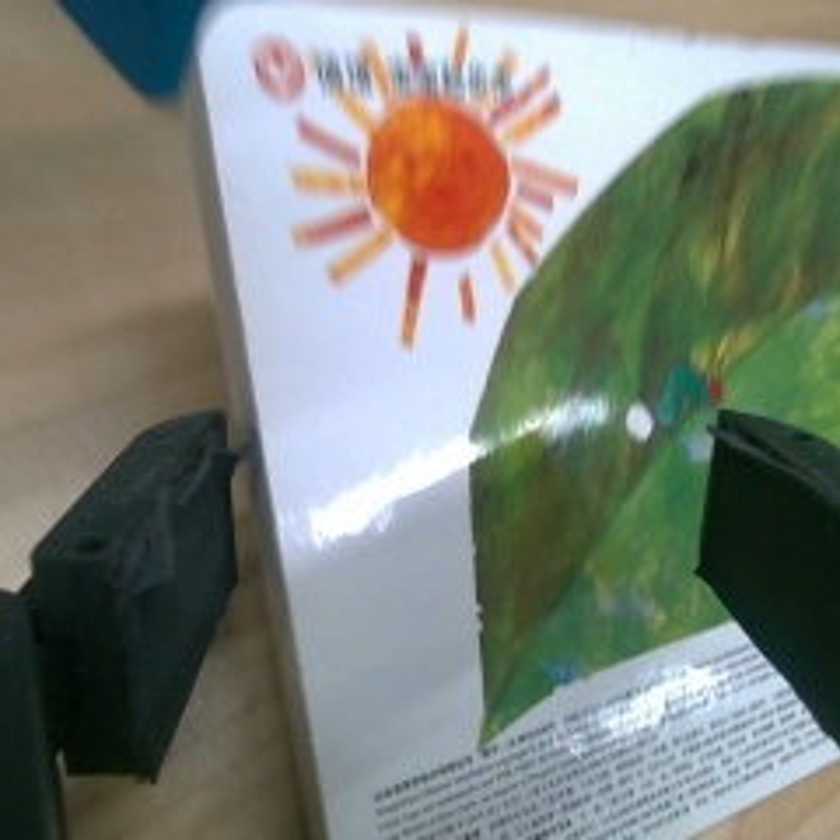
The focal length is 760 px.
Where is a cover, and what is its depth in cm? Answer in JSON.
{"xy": [582, 232], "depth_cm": 10.2}
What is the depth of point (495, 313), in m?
0.10
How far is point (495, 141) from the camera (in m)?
0.10
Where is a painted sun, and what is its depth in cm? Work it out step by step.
Position in the image: (435, 187)
Endpoints: (343, 93), (536, 260)
Size in pixels = sqrt((536 - 343)^2 + (260 - 93)^2) = 255 px
True size ≈ 3.2 cm
Depth = focal length * true size / size in pixels = 760 * 3.2 / 255 = 9.5 cm
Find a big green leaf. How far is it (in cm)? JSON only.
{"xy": [768, 222], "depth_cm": 12.0}
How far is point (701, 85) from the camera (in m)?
0.12
